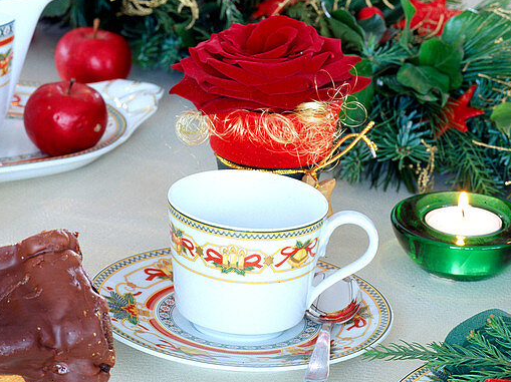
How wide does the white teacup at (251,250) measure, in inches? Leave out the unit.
3.2

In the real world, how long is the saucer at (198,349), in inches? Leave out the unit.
5.6

